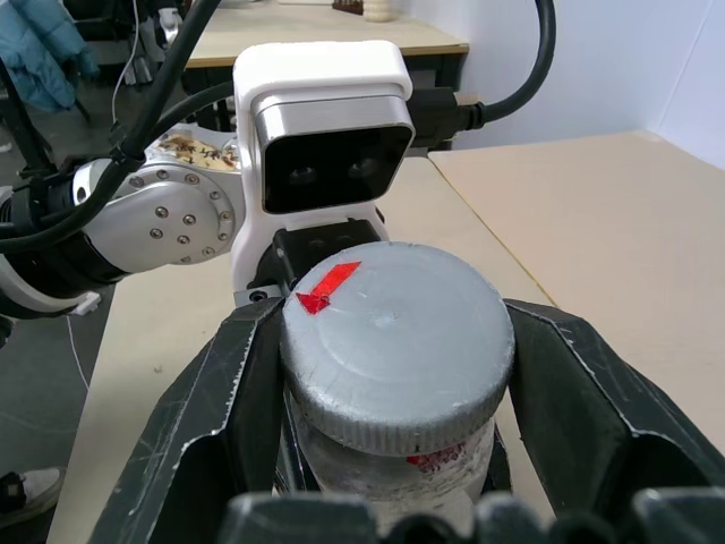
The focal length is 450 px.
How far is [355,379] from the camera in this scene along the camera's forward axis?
81 mm

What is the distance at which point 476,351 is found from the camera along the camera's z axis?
0.085 meters

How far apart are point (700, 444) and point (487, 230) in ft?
1.502

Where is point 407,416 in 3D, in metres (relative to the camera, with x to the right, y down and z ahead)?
(0.009, 0.024, 0.076)

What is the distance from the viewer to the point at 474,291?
9.8 centimetres

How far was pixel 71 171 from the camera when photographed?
0.649 ft

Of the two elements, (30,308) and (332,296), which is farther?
(30,308)

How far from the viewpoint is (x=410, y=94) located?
126mm

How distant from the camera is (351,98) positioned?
11.9cm

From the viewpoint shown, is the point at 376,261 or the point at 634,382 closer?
the point at 634,382

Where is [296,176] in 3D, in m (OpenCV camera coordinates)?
(-0.017, -0.028, 0.130)

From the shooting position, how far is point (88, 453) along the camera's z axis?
0.284 meters

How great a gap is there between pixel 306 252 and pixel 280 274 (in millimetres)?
11

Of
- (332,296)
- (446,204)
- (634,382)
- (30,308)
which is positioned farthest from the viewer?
(446,204)

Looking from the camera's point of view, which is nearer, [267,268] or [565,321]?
[565,321]

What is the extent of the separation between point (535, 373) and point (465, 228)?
0.432 metres

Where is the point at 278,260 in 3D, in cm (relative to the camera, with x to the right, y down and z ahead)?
(-2.6, -0.4, 15.0)

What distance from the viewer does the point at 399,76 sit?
12.0cm

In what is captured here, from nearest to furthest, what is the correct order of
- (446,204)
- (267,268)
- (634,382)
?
(634,382) → (267,268) → (446,204)

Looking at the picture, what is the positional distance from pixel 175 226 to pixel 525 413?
16.9cm

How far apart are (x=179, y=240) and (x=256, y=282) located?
0.067 m

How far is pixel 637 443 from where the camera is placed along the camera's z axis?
0.059m
